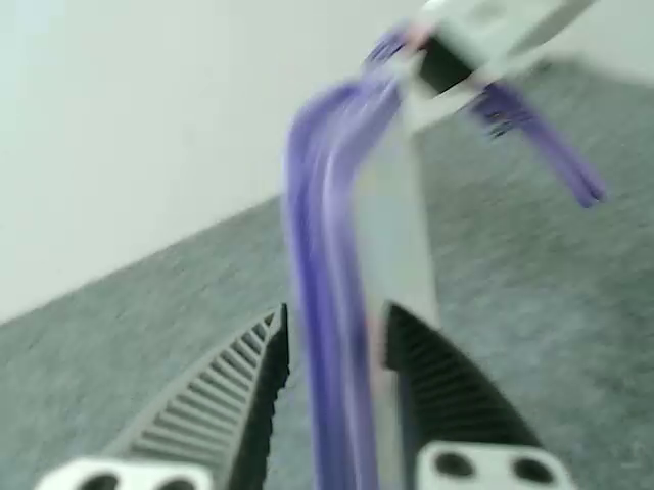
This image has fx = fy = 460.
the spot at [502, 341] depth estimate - 326 millimetres
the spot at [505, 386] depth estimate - 299 millimetres
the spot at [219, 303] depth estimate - 411 millimetres
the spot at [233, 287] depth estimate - 425 millimetres
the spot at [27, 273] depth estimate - 426 millimetres
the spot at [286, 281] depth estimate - 418 millimetres
